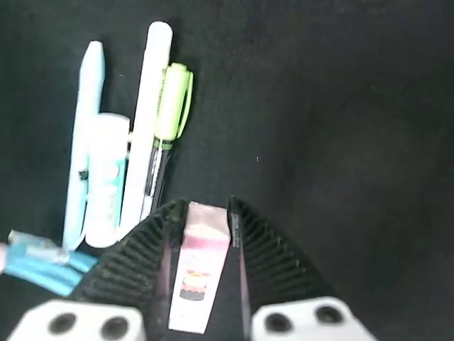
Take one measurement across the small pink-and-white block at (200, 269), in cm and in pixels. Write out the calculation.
Actual span: about 1.8 cm
Endpoints: (177, 265), (220, 273)
Span in pixels = sqrt((220 - 177)^2 + (273 - 265)^2) = 44 px
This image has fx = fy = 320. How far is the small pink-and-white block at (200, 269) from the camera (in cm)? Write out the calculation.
Depth = focal length * actual span / span in pixels = 320 * 1.8 / 44 = 13.1 cm
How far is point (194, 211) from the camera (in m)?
0.131
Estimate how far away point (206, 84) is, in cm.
18.2
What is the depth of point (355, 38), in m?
0.171
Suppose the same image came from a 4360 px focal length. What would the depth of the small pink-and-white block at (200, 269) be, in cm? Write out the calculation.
Depth = focal length * actual span / span in pixels = 4360 * 1.8 / 44 = 178.4 cm
